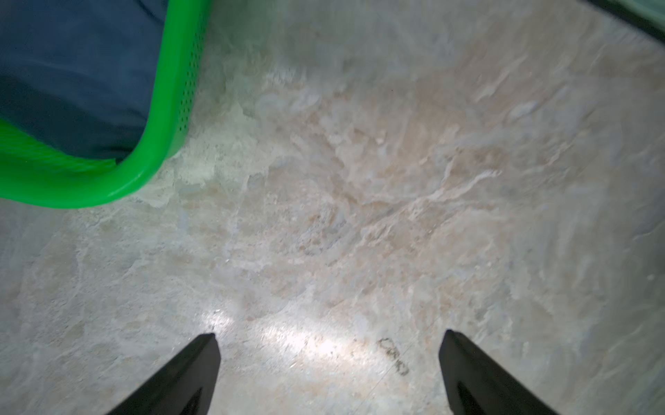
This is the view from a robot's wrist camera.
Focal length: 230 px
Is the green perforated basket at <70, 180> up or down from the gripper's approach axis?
Up.

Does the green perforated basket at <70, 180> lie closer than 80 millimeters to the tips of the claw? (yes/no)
No.

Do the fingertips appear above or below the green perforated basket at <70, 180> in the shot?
Below.

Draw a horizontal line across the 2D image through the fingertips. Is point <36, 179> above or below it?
Above.

